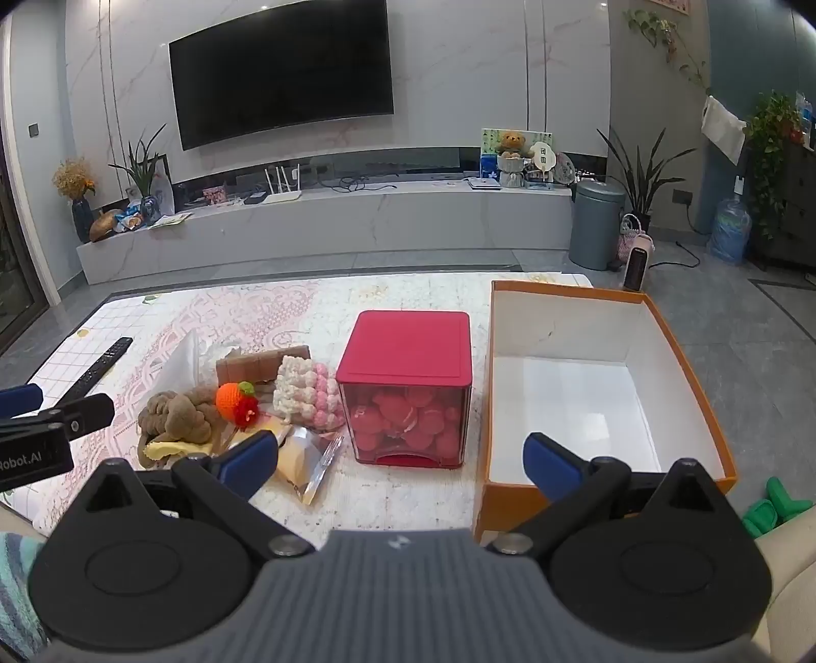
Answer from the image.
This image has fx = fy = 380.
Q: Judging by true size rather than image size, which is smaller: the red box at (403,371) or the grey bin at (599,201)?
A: red box
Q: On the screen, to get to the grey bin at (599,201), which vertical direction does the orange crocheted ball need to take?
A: up
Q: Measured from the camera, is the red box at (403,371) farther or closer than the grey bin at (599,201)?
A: closer
